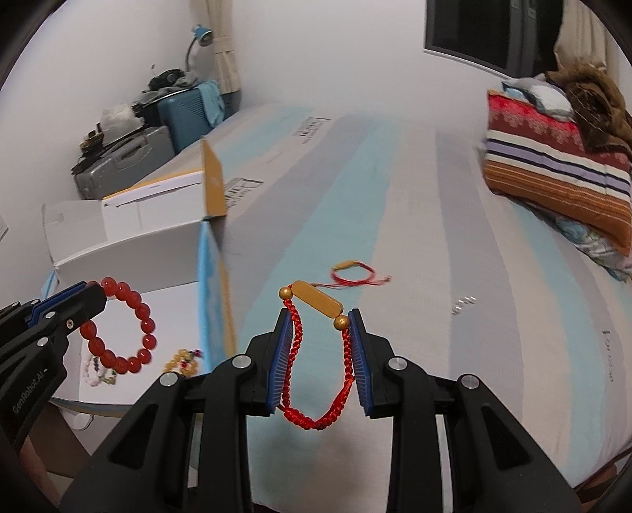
Would the surface at [493, 173] be more than 300 mm from the camera in this shot?
Yes.
In the actual world, the surface at [281, 78] is how far from the surface at [333, 153]?
674 mm.
If I drew a straight line from the surface at [300, 184] to the surface at [196, 278], how long would it be?
375 mm.
Compute the depth of the surface at [333, 153] in camera coordinates.
772 mm.
Camera-wise, the surface at [196, 278] or the surface at [373, 422], which is closer?
The surface at [373, 422].
Which is the closer of the two, the surface at [179, 156] or the surface at [300, 184]?
The surface at [300, 184].
does the surface at [281, 78] sit further than 700 mm away from the lens
Yes.
